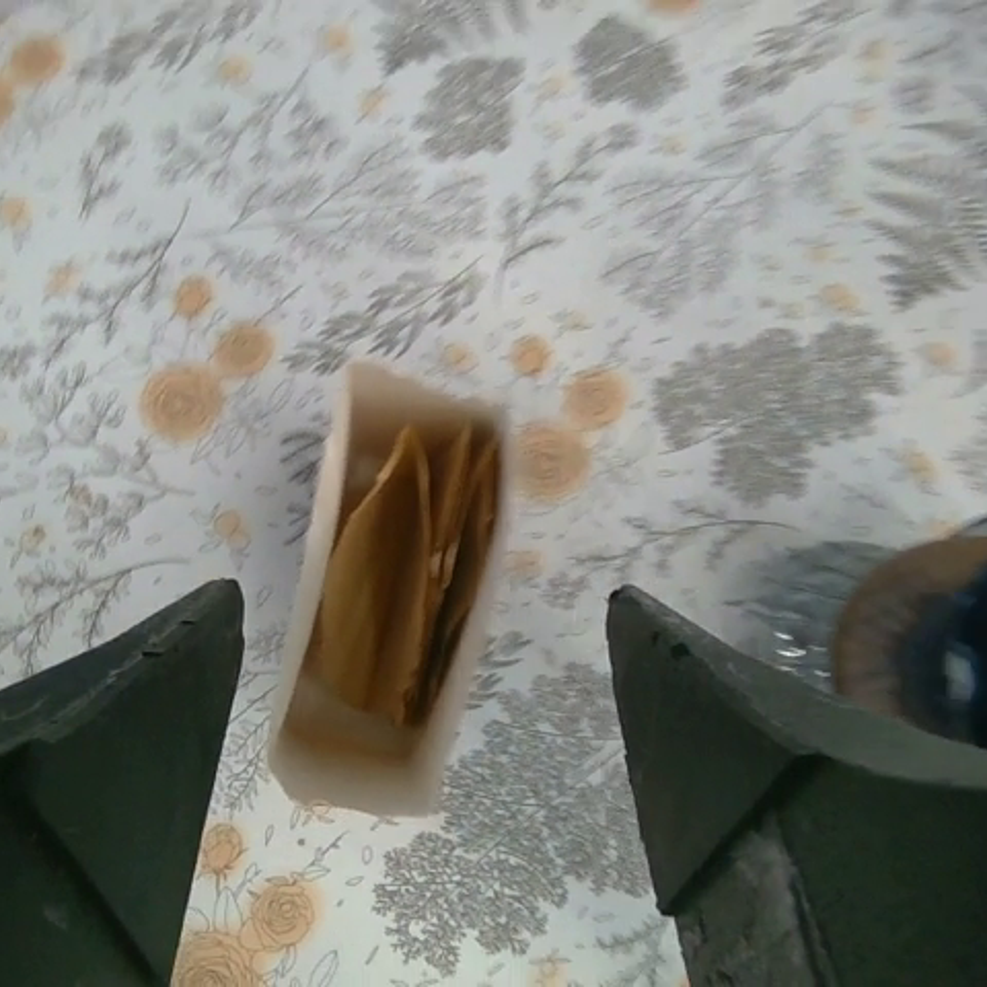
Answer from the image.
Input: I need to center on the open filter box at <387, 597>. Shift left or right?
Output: left
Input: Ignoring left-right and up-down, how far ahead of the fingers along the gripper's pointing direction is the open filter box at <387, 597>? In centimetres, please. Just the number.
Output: 7
